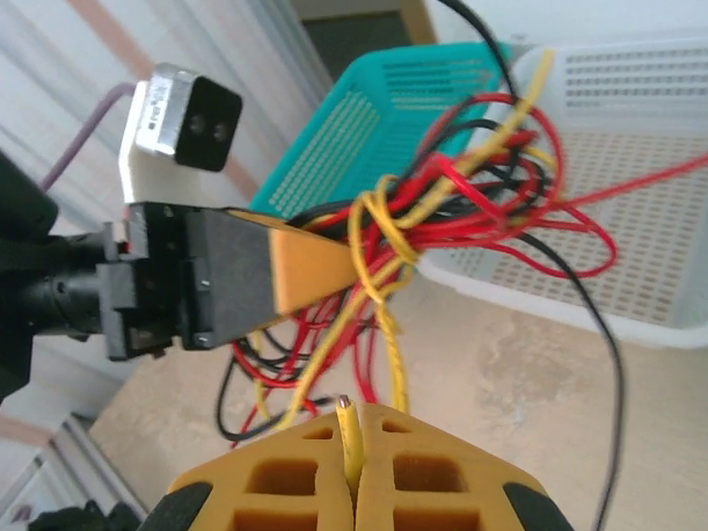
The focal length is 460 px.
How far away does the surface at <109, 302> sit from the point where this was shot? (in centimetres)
Approx. 18.6 cm
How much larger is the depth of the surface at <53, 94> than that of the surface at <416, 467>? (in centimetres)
Approx. 52.6 cm
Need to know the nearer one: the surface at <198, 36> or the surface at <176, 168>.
The surface at <176, 168>
